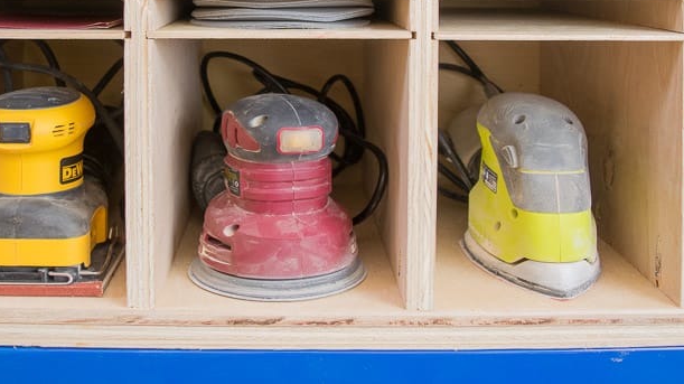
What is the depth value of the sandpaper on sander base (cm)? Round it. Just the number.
84

